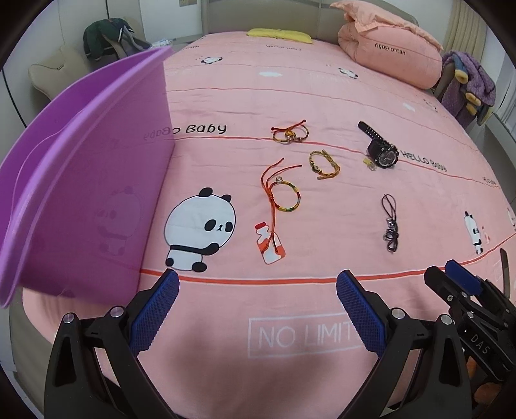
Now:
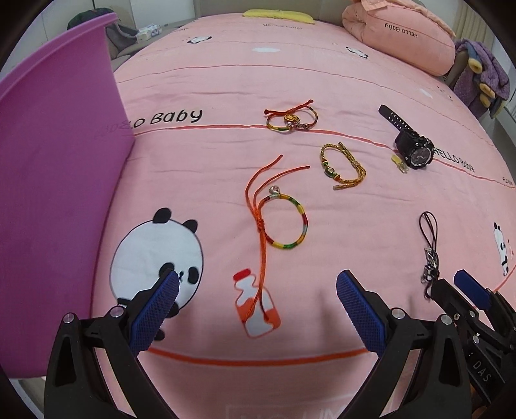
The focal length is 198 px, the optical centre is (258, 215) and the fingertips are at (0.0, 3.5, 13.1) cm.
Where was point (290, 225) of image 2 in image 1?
[290, 198]
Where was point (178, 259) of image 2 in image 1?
[218, 217]
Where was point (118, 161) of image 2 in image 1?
[165, 157]
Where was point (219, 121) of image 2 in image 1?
[239, 133]
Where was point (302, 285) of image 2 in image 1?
[298, 232]
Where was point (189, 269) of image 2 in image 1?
[226, 223]
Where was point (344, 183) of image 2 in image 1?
[325, 175]
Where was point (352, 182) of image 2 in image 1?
[330, 175]
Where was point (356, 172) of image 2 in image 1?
[333, 169]
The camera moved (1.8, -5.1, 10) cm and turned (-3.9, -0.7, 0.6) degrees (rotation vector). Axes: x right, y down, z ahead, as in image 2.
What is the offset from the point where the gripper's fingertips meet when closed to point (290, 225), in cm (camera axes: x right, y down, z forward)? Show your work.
In image 1: (290, 198)
Lens distortion: small
Corrected for the turn = (290, 198) rotated by (3.9, 0.7, -0.6) degrees = (293, 184)
Shift in y = 184 - 225 = -41 px
Pixels from centre = 184 - 215 = -31 px
Depth = (focal length * move down - pixels from centre * move ahead) / shift = (198 * (-5.1) - (-31) * 10) / (-41) = (-1009.8 - (-310)) / (-41) = -699.8 / (-41) = 17.1 cm
Right of the camera = (x - centre x) * depth / focal length = (290 - 258) * 17.1 / 198 = 2.8 cm
Down from the camera = (y - centre y) * depth / focal length = (225 - 215) * 17.1 / 198 = 0.9 cm
From the fingertips = (right, down, depth) - fingertips = (2.8, 0.9, 17.1) - (0.0, 3.5, 13.1) = (2.8, -2.6, 4.0) cm
Between the fingers? no
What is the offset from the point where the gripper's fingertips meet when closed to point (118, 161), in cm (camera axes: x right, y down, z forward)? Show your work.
In image 1: (165, 157)
Lens distortion: too large to triangulate
Depth: about 18.7 cm
Right of the camera: about -16.7 cm
Down from the camera: about -6.4 cm
From the fingertips = (right, down, depth) - fingertips = (-16.7, -6.4, 18.7) - (0.0, 3.5, 13.1) = (-16.7, -9.9, 5.6) cm
Between the fingers? no
